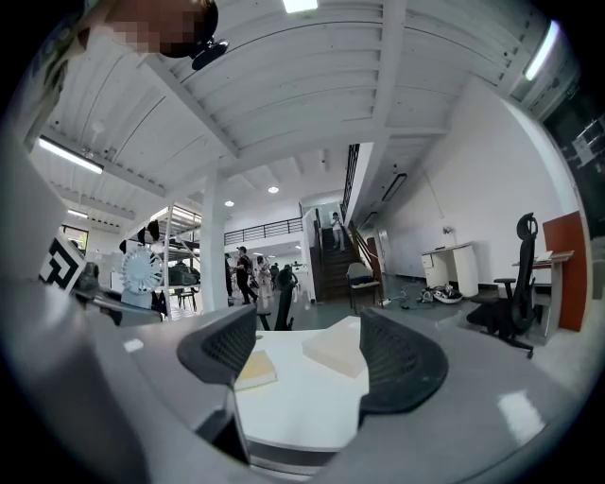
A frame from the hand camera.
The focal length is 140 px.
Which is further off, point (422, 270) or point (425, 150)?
point (422, 270)
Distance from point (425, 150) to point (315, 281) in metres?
3.62
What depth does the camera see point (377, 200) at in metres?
4.22
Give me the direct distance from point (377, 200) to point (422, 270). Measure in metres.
2.46
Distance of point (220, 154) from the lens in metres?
1.82
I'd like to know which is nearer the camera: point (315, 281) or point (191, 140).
point (191, 140)
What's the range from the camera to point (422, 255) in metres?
2.14
